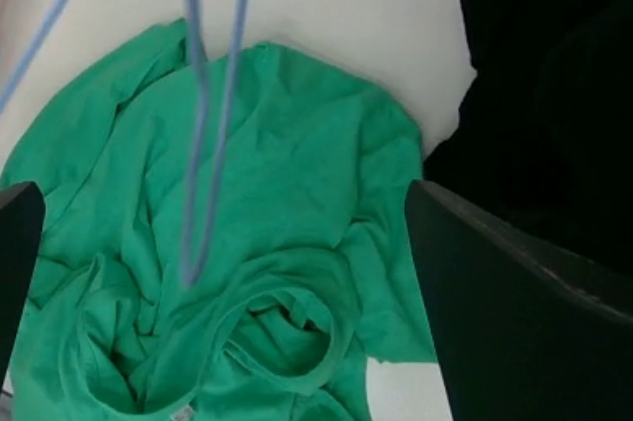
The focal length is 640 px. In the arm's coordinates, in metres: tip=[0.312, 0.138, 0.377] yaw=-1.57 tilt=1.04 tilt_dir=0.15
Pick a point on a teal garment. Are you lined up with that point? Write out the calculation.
Teal garment: at (219, 390)
Going straight down, the gripper lands at: (338, 207)
Error right in the image: about -0.089 m
Error up in the image: about -0.133 m
Image right, in the arm's axes = (cos(yaw), sin(yaw)) = (cos(-1.57), sin(-1.57)) = (0.001, -1.000)
Image up, in the arm's axes = (-sin(yaw), cos(yaw)) = (1.000, 0.001)
Move = error right * image right + error up * image up = -0.089 * (0.001, -1.000) + (-0.133) * (1.000, 0.001) = (-0.133, 0.089) m
Target = tip + move = (0.312, 0.138) + (-0.133, 0.089) = (0.179, 0.227) m
Distance to move = sqrt((-0.133)^2 + 0.089^2) = 0.160 m
Lined up (within 0.02 m)? 0.160 >= 0.02, so no
